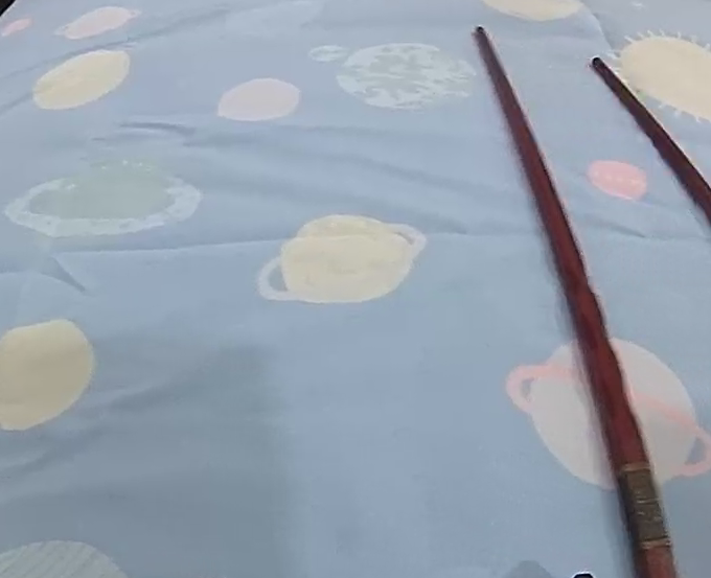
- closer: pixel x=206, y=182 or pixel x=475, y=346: pixel x=475, y=346
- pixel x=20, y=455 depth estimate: 14.0cm
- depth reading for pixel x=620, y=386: 14.4cm
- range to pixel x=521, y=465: 13.3cm
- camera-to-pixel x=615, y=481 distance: 12.9cm
